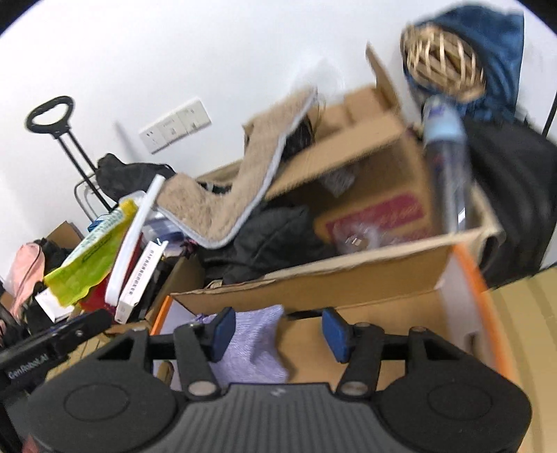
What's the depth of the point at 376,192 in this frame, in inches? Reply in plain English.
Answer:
In this image, the depth of the point at 376,192 is roughly 14.2 inches.
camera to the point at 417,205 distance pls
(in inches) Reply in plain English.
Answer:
From where the picture was taken, the point at 417,205 is about 13.3 inches away.
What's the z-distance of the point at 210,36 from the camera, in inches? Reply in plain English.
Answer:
The point at 210,36 appears at a camera distance of 19.9 inches.
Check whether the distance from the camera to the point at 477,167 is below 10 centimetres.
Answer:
No
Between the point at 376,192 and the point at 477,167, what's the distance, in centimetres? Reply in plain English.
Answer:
Straight-line distance, the point at 376,192 to the point at 477,167: 16.5 centimetres.
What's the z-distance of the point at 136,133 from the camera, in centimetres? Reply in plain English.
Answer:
The range from the camera to the point at 136,133 is 72.1 centimetres.
